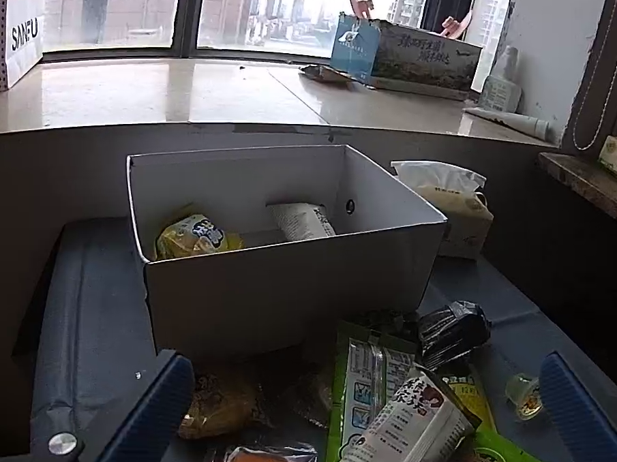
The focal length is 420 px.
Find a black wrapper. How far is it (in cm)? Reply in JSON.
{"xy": [453, 326], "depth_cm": 37.6}
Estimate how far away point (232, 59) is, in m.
0.951
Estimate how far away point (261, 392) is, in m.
0.325
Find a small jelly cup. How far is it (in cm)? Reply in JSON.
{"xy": [526, 394], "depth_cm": 35.0}
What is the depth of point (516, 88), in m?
0.925
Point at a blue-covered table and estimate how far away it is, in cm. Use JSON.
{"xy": [99, 373], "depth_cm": 29.5}
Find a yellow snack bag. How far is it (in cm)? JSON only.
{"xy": [194, 237], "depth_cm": 41.1}
